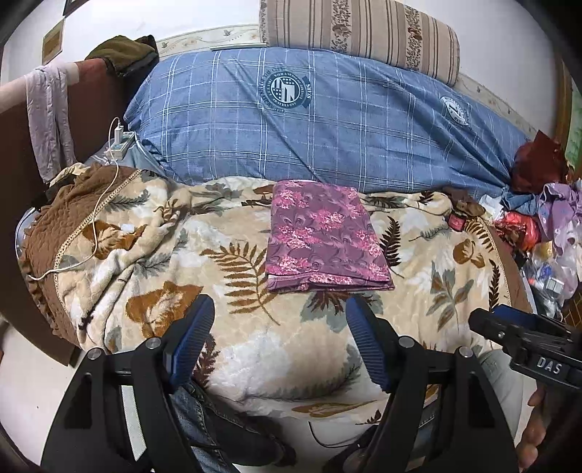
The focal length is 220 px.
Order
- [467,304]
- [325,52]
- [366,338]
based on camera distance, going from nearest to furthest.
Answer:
[366,338] < [467,304] < [325,52]

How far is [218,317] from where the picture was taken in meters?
0.326

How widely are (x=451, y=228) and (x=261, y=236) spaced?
552mm

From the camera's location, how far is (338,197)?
19.30 inches

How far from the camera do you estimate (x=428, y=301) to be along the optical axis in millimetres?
338

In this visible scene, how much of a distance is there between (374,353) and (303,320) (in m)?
0.263

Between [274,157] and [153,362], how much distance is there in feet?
2.002

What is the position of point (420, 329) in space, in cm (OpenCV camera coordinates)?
(23.9, 15.6, 31.0)

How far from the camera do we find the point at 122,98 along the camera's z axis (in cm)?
56.9

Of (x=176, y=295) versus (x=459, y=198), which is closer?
(x=176, y=295)

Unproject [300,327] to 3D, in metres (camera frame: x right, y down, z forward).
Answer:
(0.029, 0.134, 0.319)

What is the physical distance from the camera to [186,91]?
54.0 centimetres

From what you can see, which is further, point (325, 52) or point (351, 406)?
point (325, 52)

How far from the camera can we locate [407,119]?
21.23 inches

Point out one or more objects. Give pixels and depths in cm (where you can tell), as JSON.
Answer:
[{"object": "leaf-patterned blanket", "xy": [145, 261], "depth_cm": 38.9}, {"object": "striped bolster", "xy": [359, 33]}, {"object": "charger cable", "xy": [95, 229]}, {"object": "blue checked quilt", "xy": [327, 119], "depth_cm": 56.6}, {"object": "purple floral cloth", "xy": [323, 237], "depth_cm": 40.6}]

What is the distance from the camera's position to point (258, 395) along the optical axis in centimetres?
27.6

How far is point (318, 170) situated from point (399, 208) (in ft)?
0.842

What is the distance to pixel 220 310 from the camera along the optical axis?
33.3cm
